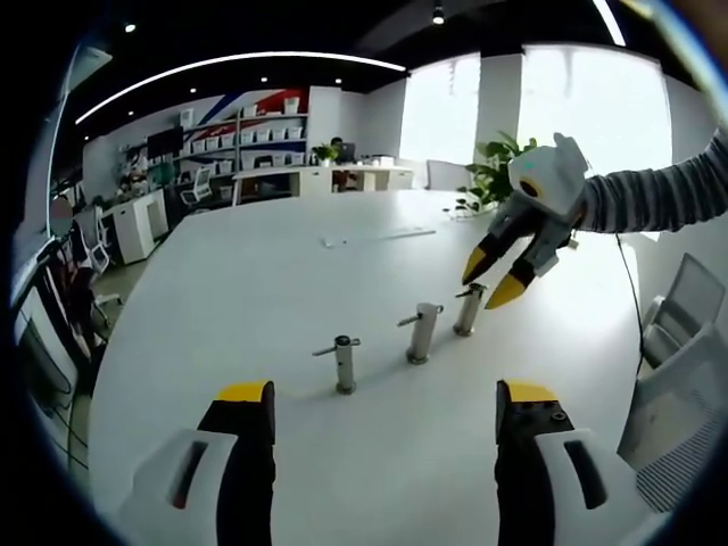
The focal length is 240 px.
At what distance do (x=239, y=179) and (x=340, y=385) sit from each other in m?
3.207

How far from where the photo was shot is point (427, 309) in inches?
8.39

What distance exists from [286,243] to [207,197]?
13.693 feet

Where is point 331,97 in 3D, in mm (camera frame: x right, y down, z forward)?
(-1091, -4119, 4301)

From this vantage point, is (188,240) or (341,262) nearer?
(341,262)

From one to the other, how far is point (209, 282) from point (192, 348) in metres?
0.162

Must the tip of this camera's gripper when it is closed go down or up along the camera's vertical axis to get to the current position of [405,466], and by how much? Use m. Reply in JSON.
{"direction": "down", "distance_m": 0.085}

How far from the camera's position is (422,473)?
13.5 centimetres

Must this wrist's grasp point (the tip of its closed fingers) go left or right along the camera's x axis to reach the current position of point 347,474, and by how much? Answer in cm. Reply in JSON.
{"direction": "left", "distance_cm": 2.7}

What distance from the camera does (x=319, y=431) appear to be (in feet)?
0.536

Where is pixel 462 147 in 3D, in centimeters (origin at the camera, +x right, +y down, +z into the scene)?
(118.1, -185.5, 293.1)

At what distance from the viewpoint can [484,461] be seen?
5.49 inches

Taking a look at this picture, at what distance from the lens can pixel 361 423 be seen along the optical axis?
17.5 cm

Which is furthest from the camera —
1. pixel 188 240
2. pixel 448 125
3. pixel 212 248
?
pixel 448 125

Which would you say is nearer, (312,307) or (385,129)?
(312,307)

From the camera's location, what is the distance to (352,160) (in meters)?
3.583

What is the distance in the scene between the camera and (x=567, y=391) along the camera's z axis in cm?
18.9

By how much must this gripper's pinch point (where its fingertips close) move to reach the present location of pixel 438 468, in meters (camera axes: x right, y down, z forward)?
(0.042, 0.088, 0.023)

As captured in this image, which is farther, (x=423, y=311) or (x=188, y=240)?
(x=188, y=240)

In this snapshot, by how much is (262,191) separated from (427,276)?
4339 millimetres

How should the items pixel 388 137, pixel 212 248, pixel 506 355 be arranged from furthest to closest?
pixel 388 137 → pixel 212 248 → pixel 506 355

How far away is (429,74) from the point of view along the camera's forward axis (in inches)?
117.34

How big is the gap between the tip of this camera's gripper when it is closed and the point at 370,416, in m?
0.090

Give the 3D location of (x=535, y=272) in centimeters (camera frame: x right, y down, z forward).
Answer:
(16.3, -0.5, 21.5)

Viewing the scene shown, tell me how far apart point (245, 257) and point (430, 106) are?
409.6cm

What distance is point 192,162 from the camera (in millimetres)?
3326

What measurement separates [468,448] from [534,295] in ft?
1.045
